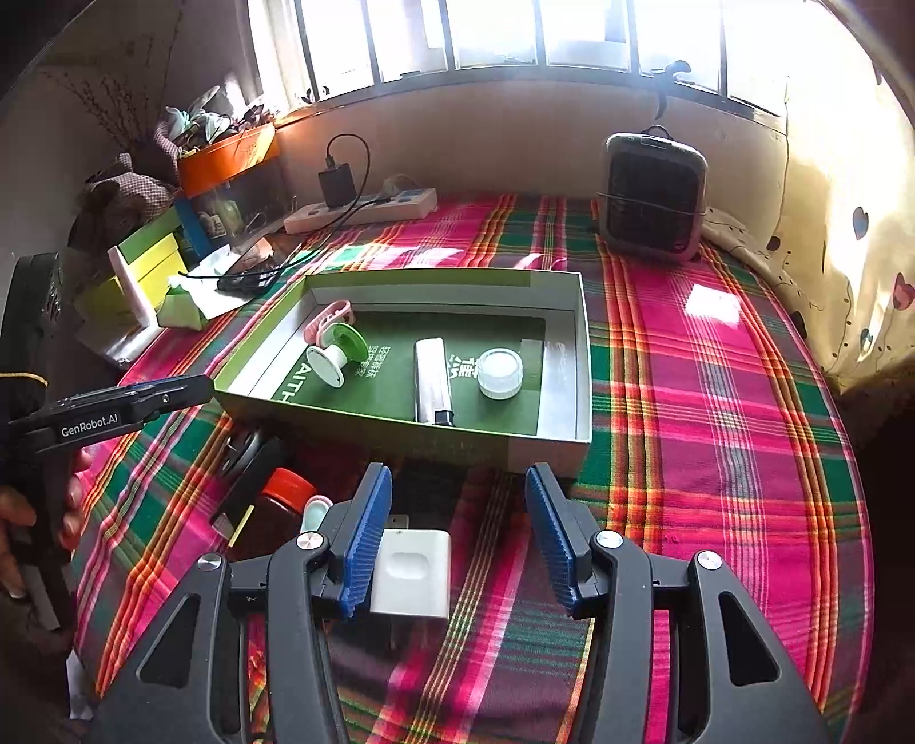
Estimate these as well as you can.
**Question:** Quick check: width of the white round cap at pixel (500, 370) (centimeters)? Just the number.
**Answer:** 2.7

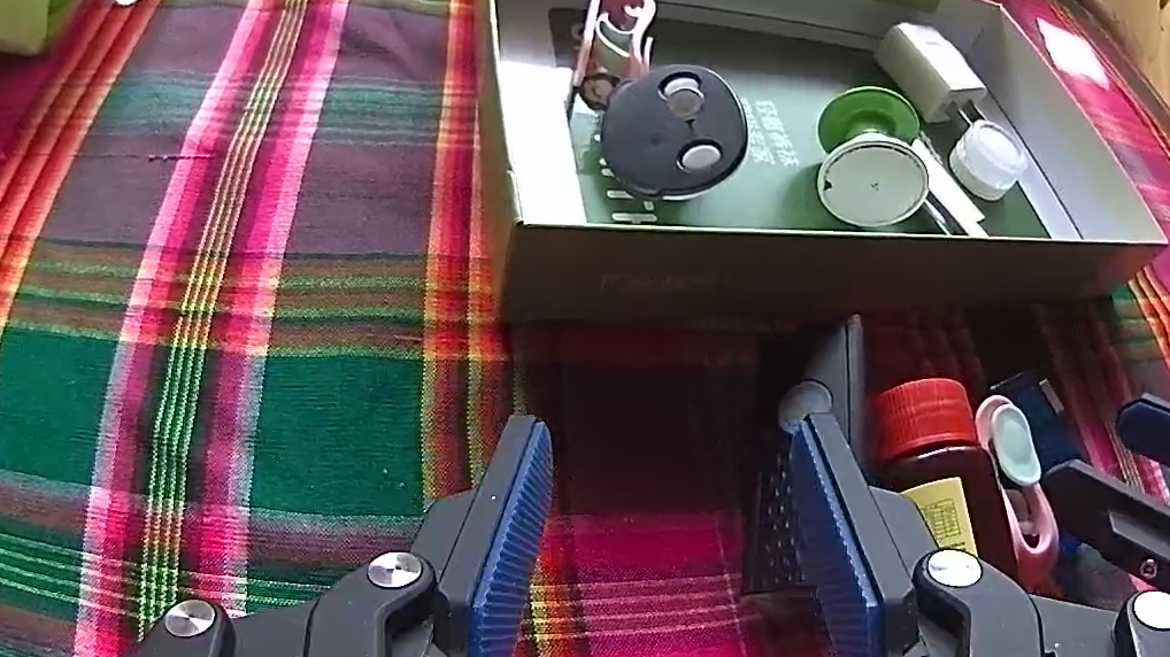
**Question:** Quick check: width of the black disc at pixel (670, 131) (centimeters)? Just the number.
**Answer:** 4.1

